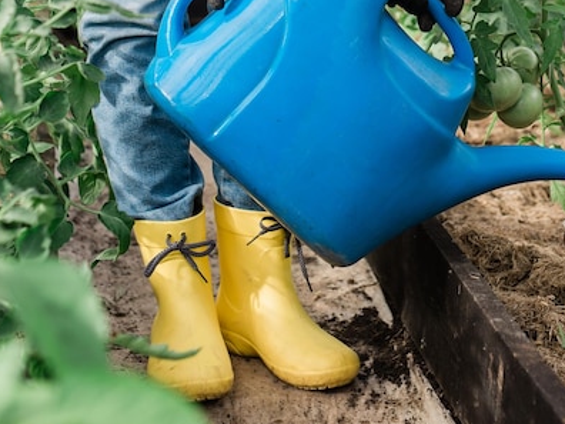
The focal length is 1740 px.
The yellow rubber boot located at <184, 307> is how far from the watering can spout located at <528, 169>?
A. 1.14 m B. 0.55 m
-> B.
